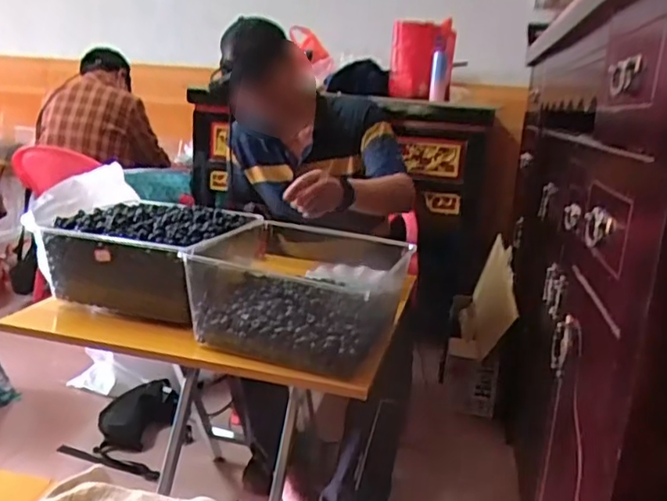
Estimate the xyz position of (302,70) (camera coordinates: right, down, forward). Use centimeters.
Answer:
(-6.9, -39.2, 130.7)

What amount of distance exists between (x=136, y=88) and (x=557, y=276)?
2.17 meters

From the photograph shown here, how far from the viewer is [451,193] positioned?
194.4 cm

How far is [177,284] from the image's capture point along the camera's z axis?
96.8 centimetres

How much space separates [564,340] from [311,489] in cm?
89.9

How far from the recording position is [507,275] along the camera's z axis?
1.83 metres

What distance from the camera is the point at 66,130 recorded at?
6.895 feet

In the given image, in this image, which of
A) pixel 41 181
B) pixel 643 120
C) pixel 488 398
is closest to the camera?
pixel 643 120

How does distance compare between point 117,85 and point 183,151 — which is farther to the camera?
point 183,151

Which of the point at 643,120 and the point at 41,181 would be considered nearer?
the point at 643,120

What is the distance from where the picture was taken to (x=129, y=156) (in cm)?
220.4

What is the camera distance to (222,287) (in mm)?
871

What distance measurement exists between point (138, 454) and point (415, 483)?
0.75 meters

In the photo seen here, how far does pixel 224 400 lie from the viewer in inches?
56.22

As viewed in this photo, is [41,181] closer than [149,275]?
No

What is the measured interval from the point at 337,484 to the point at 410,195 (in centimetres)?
75.7

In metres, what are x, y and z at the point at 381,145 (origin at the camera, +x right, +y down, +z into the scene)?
(0.127, -0.281, 1.599)

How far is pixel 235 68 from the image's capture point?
4.821 ft

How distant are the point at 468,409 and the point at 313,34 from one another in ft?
4.53

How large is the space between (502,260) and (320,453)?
2.667 feet

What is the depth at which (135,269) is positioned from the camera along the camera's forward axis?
0.96 meters

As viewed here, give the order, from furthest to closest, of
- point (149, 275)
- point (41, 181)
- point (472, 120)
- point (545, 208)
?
point (41, 181)
point (472, 120)
point (545, 208)
point (149, 275)

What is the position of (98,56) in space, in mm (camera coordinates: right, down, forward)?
(-855, -705, 2178)
